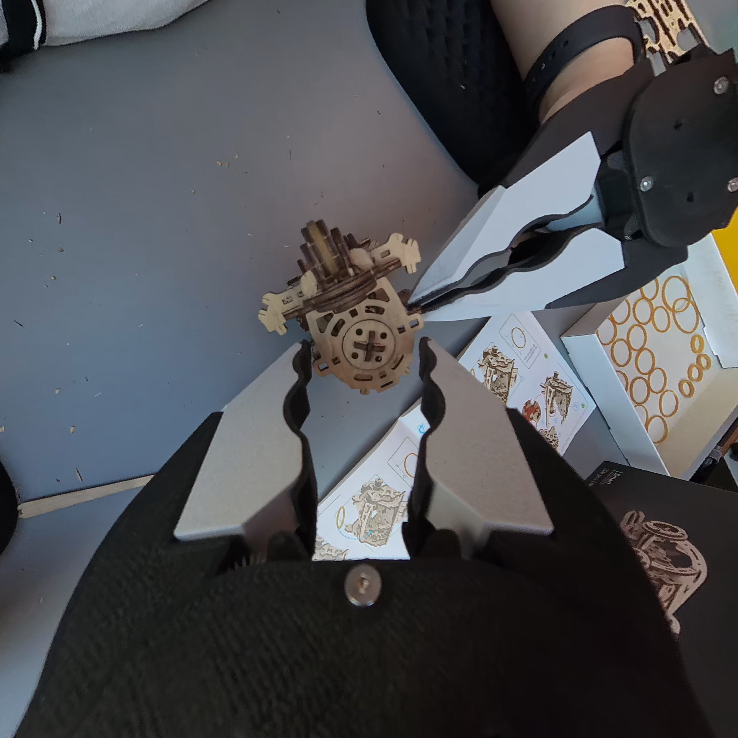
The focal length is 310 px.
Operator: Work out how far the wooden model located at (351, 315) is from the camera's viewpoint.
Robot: Around 136 millimeters.
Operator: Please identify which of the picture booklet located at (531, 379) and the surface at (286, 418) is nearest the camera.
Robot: The surface at (286, 418).
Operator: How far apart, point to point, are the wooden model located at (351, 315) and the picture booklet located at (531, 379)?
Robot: Around 202 millimeters.
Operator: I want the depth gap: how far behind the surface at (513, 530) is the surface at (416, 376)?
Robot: Around 182 millimeters.
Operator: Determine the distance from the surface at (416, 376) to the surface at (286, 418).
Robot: Around 166 millimeters.
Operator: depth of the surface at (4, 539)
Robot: Around 165 millimeters.
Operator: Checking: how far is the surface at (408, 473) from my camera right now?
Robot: Around 234 millimeters.
